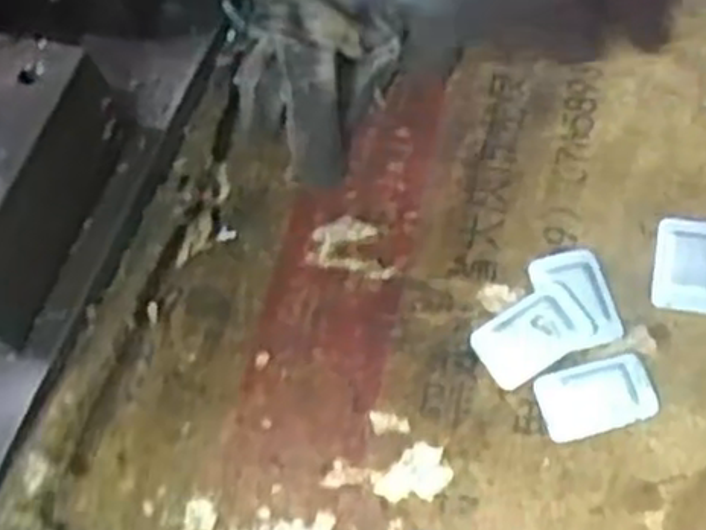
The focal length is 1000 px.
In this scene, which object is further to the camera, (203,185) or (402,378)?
(203,185)

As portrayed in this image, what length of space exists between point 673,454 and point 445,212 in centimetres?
12.8

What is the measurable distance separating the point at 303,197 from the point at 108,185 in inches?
2.77

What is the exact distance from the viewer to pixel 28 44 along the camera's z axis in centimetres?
37.7

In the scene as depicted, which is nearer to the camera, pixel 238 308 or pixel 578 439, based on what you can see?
pixel 578 439

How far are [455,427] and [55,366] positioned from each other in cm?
13.8

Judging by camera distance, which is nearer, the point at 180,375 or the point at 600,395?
the point at 600,395

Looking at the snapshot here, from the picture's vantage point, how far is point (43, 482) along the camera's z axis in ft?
1.148

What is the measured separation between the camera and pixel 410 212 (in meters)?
0.393

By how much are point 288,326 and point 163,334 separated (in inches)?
1.82

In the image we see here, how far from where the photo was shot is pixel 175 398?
376 mm

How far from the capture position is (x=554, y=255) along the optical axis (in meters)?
0.374

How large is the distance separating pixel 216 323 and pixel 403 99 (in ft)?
0.386

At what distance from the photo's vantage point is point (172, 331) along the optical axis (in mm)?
390

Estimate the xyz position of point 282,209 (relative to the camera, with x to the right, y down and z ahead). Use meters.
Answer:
(-0.026, -0.021, 0.406)

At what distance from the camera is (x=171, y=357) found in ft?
1.265

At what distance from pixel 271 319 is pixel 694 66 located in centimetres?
20.1

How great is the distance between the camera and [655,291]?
0.361 metres

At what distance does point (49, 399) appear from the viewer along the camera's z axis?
0.358m

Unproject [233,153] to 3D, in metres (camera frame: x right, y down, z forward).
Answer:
(-0.047, -0.045, 0.427)

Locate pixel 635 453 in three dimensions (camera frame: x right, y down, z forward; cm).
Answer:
(9.6, 6.4, 33.1)
